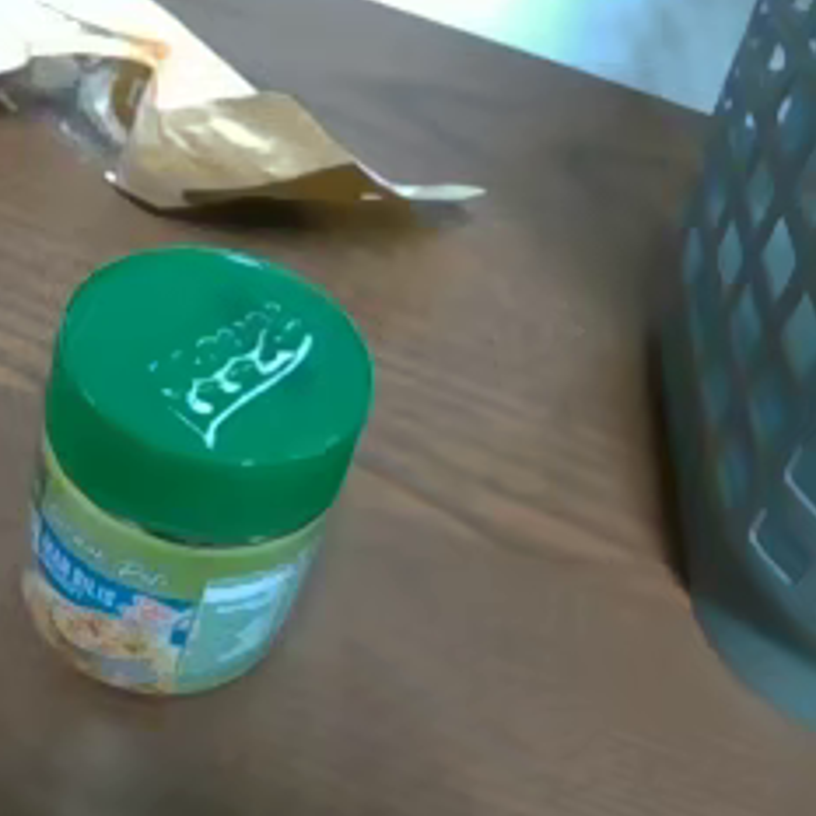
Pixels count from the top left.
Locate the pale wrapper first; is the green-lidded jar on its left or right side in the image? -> right
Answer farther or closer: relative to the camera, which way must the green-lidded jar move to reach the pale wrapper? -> farther
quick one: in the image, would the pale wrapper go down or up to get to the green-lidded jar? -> down
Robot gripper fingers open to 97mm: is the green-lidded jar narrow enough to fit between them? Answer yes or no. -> yes
